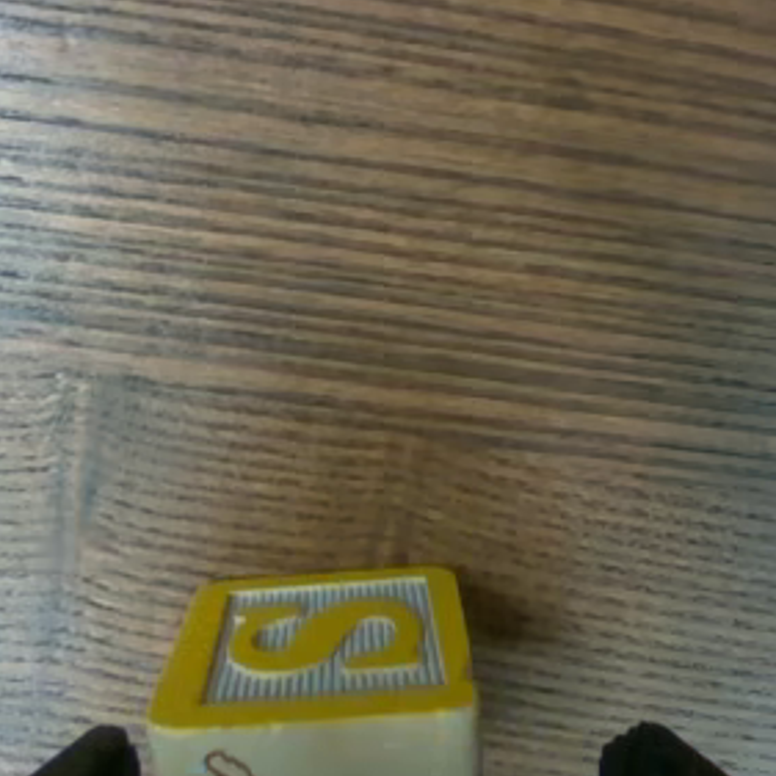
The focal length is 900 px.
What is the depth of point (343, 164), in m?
0.09
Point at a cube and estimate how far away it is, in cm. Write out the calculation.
Location: (313, 705)
Edges: (157, 771), (479, 757)
Apparent span = √((479 - 157)² + (771 - 757)²) = 322 px
Physical span ≈ 2.8 cm
Depth = focal length × physical span / apparent span = 900 × 2.8 / 322 = 7.8 cm
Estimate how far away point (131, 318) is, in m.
0.10
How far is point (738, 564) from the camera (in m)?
0.11
